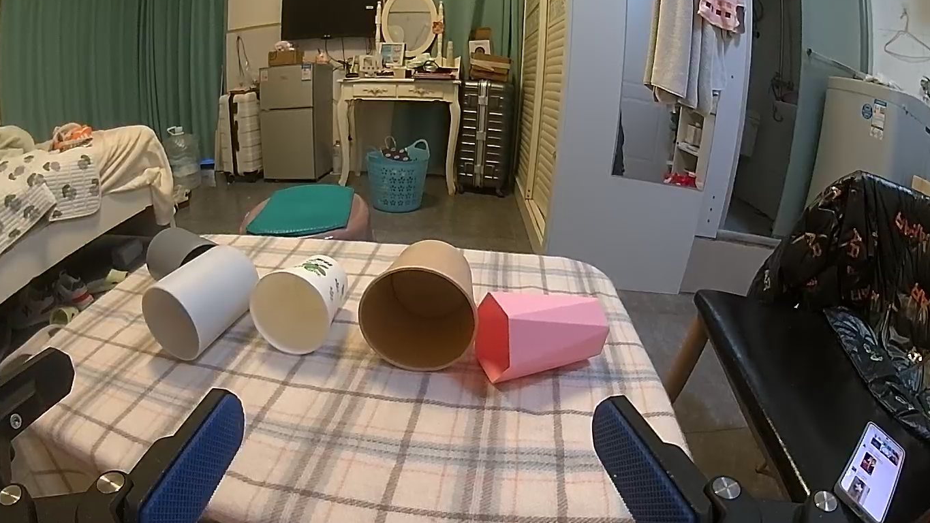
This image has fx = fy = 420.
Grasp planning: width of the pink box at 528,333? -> Approximately 2.3 in
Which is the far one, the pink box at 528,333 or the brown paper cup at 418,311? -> The brown paper cup
